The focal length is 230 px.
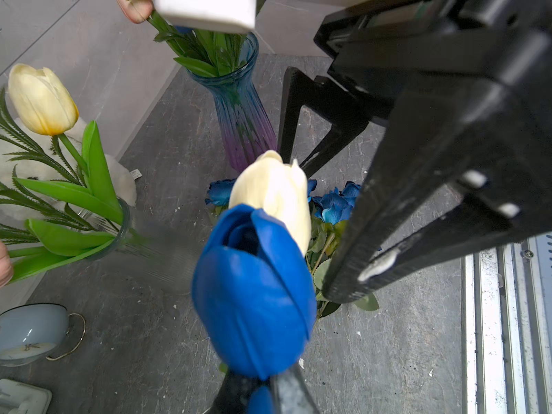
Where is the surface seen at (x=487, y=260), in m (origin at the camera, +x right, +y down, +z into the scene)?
(0.312, 0.074, 0.365)

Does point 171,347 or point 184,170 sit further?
point 184,170

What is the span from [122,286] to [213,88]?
364 millimetres

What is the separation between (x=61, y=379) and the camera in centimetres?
36.5

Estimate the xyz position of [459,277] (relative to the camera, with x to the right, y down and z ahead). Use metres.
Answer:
(0.268, 0.096, 0.360)

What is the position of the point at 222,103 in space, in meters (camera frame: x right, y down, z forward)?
(-0.081, -0.145, 0.337)

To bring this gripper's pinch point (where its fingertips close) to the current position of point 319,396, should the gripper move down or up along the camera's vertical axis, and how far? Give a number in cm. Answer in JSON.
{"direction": "down", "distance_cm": 19.0}

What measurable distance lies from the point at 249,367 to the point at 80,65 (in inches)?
25.64

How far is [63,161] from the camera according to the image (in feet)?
0.65

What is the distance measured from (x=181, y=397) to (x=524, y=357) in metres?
0.46

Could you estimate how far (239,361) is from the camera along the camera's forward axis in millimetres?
64

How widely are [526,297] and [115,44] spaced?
0.89m

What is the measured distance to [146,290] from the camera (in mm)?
405

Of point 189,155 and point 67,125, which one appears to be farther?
point 189,155

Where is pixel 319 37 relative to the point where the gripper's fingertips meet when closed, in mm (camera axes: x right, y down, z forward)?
(28, -132, 26)

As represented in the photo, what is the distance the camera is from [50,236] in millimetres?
168

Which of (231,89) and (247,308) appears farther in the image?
(231,89)

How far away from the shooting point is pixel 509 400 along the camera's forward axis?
0.994 feet

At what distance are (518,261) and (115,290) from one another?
65.2 centimetres

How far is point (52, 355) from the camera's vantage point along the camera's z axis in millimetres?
382

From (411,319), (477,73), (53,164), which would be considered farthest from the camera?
(411,319)

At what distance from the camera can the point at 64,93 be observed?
16.8 centimetres

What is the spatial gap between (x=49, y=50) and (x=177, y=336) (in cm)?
54.6

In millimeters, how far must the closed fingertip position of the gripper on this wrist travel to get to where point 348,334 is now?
299

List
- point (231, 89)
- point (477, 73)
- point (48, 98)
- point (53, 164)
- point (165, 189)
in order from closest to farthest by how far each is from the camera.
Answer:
point (477, 73) < point (48, 98) < point (53, 164) < point (231, 89) < point (165, 189)

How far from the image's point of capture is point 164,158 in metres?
0.53

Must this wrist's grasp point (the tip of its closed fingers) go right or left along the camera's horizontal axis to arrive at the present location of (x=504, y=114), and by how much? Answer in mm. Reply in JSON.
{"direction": "right", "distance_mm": 53}
